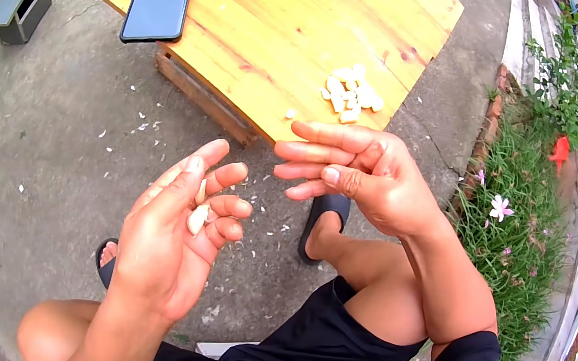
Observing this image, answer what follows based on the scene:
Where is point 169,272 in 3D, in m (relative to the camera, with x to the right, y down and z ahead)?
(-0.085, 0.065, 0.182)

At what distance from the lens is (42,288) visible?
0.55m

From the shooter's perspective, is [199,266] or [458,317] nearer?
[199,266]

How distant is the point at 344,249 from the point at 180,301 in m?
0.46

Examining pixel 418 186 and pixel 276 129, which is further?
pixel 276 129

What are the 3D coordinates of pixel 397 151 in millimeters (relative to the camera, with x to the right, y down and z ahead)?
(93, -25, 231)

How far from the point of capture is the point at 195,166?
0.22m

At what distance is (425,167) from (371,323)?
818 millimetres

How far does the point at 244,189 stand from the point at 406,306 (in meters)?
0.56

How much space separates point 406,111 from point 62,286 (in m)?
1.33

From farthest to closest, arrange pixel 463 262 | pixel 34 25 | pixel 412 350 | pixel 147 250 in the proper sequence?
pixel 34 25
pixel 412 350
pixel 463 262
pixel 147 250

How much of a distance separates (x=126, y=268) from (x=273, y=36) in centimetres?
30.6

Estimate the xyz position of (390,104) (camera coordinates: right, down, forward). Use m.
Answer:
(0.139, -0.105, 0.362)

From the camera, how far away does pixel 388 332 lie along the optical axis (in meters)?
0.35

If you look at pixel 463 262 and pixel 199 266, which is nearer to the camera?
pixel 199 266

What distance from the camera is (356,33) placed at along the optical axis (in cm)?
36.7

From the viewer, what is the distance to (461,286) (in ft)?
0.86

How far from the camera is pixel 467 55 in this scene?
4.359 ft

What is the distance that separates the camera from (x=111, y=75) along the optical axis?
72.1 cm

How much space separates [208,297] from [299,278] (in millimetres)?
279

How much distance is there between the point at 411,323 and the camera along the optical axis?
1.106 ft

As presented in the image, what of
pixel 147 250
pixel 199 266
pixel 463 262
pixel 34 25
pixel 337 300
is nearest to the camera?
pixel 147 250

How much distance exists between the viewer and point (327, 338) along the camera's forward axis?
1.360ft
